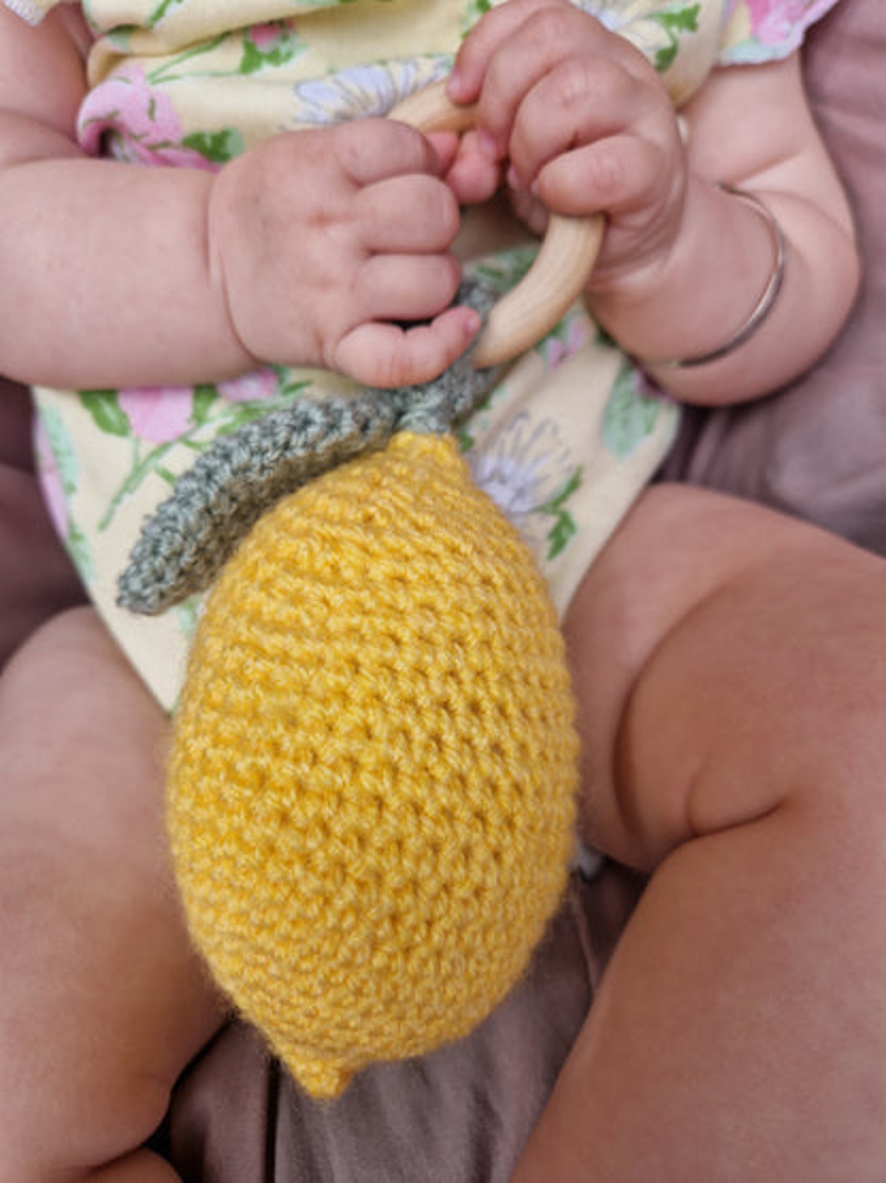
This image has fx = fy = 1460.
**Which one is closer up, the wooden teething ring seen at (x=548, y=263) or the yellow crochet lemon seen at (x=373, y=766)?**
the yellow crochet lemon

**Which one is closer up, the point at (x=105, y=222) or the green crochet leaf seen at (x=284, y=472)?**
the green crochet leaf seen at (x=284, y=472)

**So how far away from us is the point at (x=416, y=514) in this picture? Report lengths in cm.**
27.6 cm

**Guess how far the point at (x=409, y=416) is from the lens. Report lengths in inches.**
11.9 in

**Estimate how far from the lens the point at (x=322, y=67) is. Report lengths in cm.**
35.8 cm

